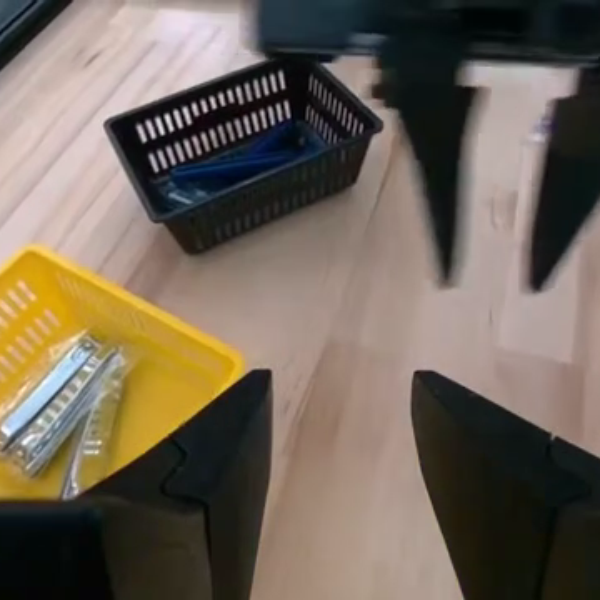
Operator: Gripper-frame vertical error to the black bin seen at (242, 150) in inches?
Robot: up: 1.0 inches
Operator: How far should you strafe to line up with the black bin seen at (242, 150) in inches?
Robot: left: 2.0 inches
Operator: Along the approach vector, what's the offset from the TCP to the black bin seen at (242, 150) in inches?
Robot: around 12.8 inches
